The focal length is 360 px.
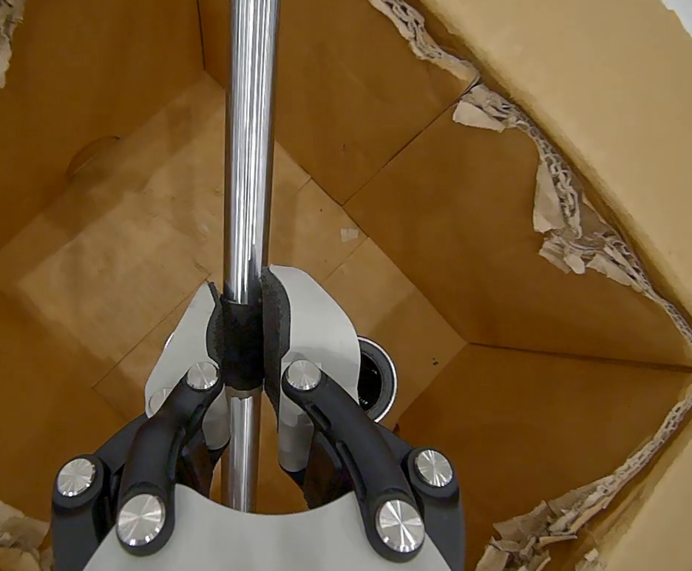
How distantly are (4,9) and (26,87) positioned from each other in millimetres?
41

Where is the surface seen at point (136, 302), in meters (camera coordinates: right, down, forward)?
(-0.147, 0.013, 0.228)

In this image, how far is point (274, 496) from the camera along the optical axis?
24.9 cm

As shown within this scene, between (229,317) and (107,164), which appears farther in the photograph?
(107,164)

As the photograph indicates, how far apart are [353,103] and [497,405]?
194mm

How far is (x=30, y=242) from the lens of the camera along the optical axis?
0.208m

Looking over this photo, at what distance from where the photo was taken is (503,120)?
13.9 centimetres

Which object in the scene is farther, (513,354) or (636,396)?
(513,354)

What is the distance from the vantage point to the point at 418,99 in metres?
0.156

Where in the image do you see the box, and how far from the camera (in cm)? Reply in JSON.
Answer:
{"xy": [570, 35], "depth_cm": 14.1}

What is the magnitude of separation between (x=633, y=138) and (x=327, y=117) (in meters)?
0.141

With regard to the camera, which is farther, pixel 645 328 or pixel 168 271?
pixel 168 271

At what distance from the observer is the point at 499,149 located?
0.150 m

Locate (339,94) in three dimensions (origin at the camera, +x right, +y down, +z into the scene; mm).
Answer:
(-4, -98, 183)

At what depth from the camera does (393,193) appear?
0.218 m

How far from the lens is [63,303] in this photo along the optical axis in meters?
0.213

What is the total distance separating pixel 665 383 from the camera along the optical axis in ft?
0.545

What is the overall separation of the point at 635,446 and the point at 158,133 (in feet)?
1.046

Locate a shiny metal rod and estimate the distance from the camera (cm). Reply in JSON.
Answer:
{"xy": [250, 123], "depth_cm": 9.7}
